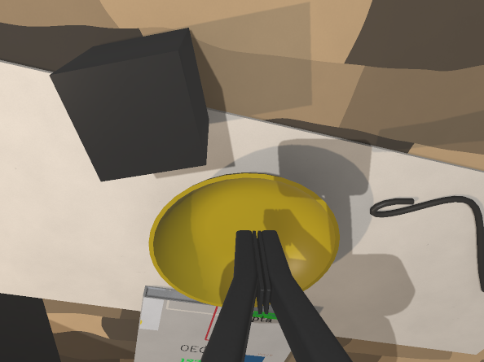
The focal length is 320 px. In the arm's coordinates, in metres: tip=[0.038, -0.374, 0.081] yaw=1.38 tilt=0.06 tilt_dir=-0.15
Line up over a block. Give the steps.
Block: at (138, 105)
Going straight down, the gripper lands at: (247, 177)
Offset right in the image ≈ -0.049 m
Offset up in the image ≈ 0.055 m
Image right, in the arm's axes = (cos(yaw), sin(yaw)) = (cos(1.38), sin(1.38)) = (0.190, 0.982)
Image up, in the arm's axes = (-sin(yaw), cos(yaw)) = (-0.982, 0.190)
Move = offset right × image right + offset up × image up = -0.049 × (0.190, 0.982) + 0.055 × (-0.982, 0.190) = (-0.063, -0.038) m
Target = tip + move = (0.038, -0.374) + (-0.063, -0.038) = (-0.025, -0.412) m
Distance to move = √((-0.063)² + (-0.038)²) = 0.074 m
Lined up before moving (within 0.02 m)? 0.074 ≥ 0.02, so no
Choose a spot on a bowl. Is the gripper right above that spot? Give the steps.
Bowl: at (231, 207)
Going straight down, the gripper lands at: (247, 177)
Offset right in the image ≈ -0.008 m
Offset up in the image ≈ -0.040 m
Image right, in the arm's axes = (cos(yaw), sin(yaw)) = (cos(1.38), sin(1.38)) = (0.190, 0.982)
Image up, in the arm's axes = (-sin(yaw), cos(yaw)) = (-0.982, 0.190)
Move = offset right × image right + offset up × image up = -0.008 × (0.190, 0.982) + (-0.040) × (-0.982, 0.190) = (0.038, -0.015) m
Target = tip + move = (0.038, -0.374) + (0.038, -0.015) = (0.076, -0.389) m
Distance to move = √(0.038² + (-0.015)²) = 0.041 m
Lined up (within 0.02 m)? 0.041 ≥ 0.02, so no
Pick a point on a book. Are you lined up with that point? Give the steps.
Book: at (189, 331)
Going straight down, the gripper lands at: (247, 177)
Offset right in the image ≈ -0.045 m
Offset up in the image ≈ -0.186 m
Image right, in the arm's axes = (cos(yaw), sin(yaw)) = (cos(1.38), sin(1.38)) = (0.190, 0.982)
Image up, in the arm's axes = (-sin(yaw), cos(yaw)) = (-0.982, 0.190)
Move = offset right × image right + offset up × image up = -0.045 × (0.190, 0.982) + (-0.186) × (-0.982, 0.190) = (0.174, -0.080) m
Target = tip + move = (0.038, -0.374) + (0.174, -0.080) = (0.212, -0.454) m
Distance to move = √(0.174² + (-0.080)²) = 0.192 m
Lined up (within 0.02 m)? 0.192 ≥ 0.02, so no
